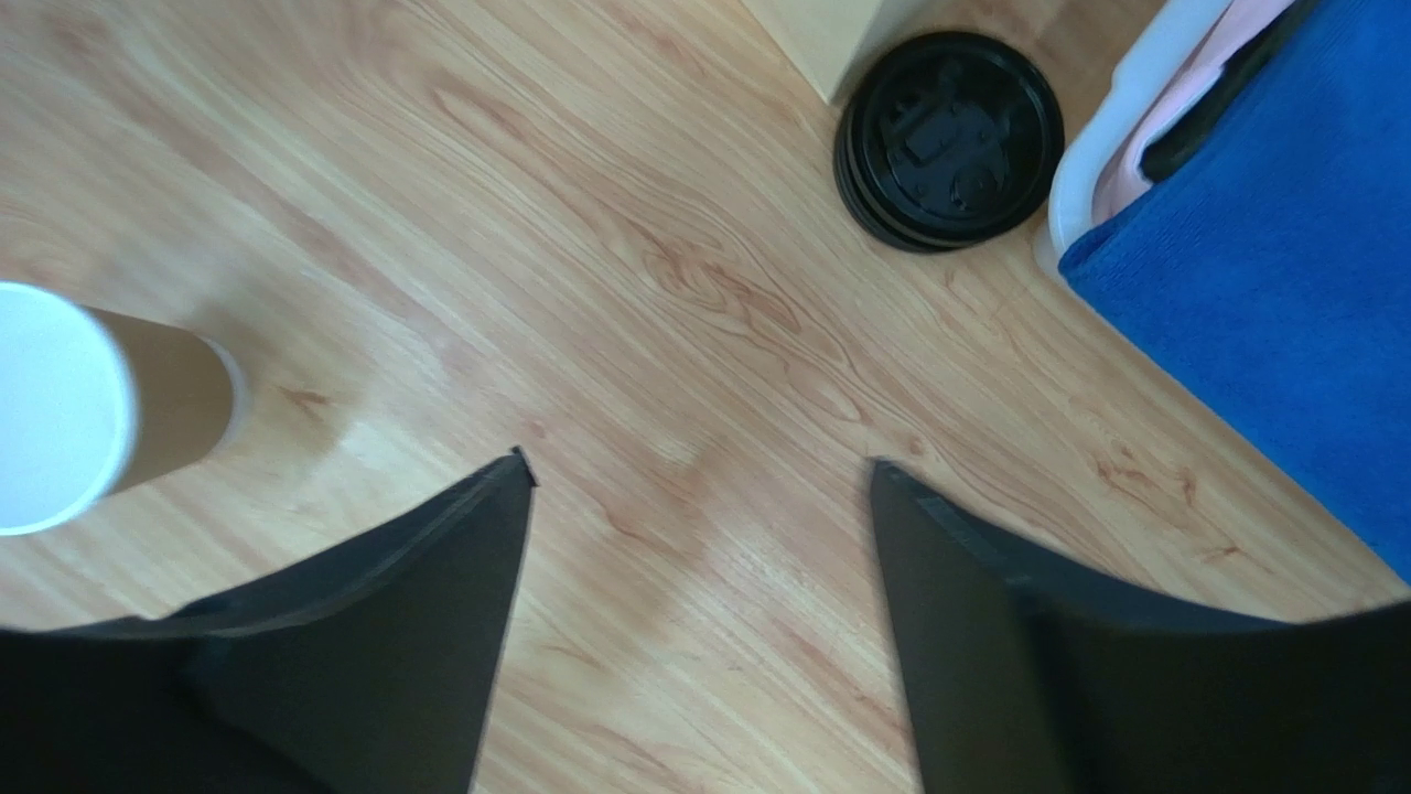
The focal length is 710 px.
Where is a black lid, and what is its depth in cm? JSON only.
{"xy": [948, 145], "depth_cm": 30.8}
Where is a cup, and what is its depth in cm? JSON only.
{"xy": [119, 387], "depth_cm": 24.5}
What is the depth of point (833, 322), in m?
0.344
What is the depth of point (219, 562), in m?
0.341
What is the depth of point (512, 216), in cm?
33.7
